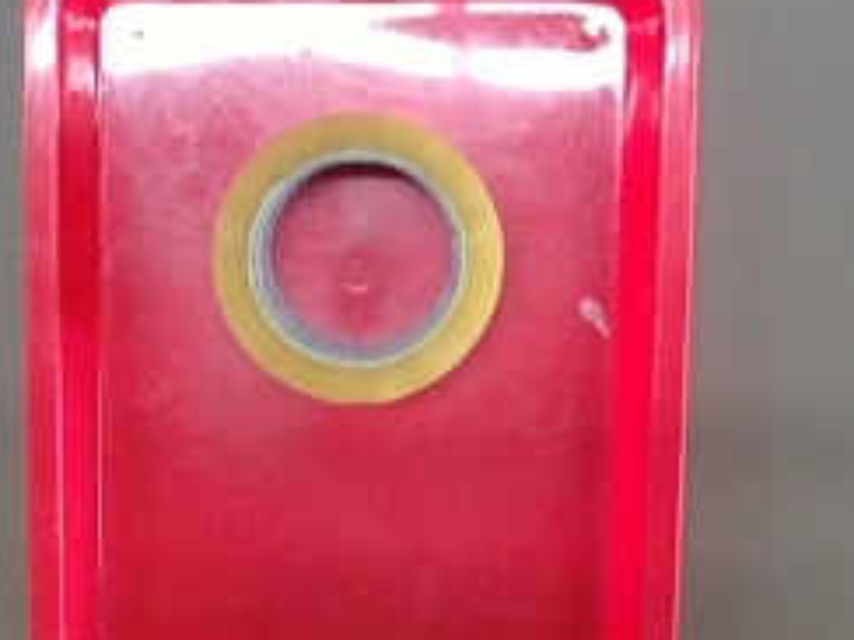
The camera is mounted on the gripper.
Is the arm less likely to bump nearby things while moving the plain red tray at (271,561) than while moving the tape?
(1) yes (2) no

2

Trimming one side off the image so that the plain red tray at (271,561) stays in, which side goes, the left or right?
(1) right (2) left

1

